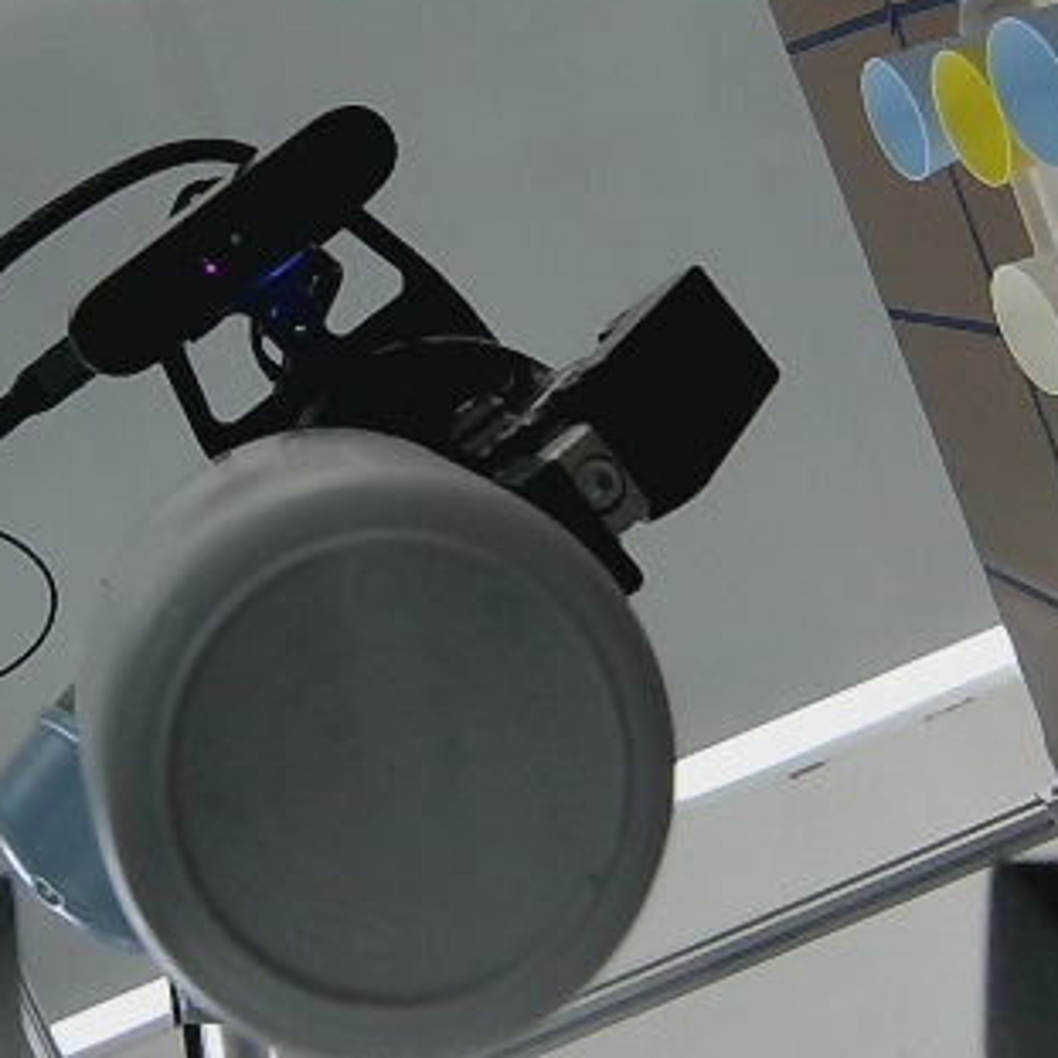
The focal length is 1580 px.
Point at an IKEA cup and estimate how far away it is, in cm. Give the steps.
Position in the image: (967, 107)
Opposite edges: (942, 57), (1005, 181)
Apparent span = √((1005 - 942)² + (181 - 57)²) = 139 px
True span ≈ 7.4 cm
Depth = focal length · true span / apparent span = 1580 · 7.4 / 139 = 84.1 cm
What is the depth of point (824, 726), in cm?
262.1
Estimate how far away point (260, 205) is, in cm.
36.0
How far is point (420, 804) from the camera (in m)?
0.18
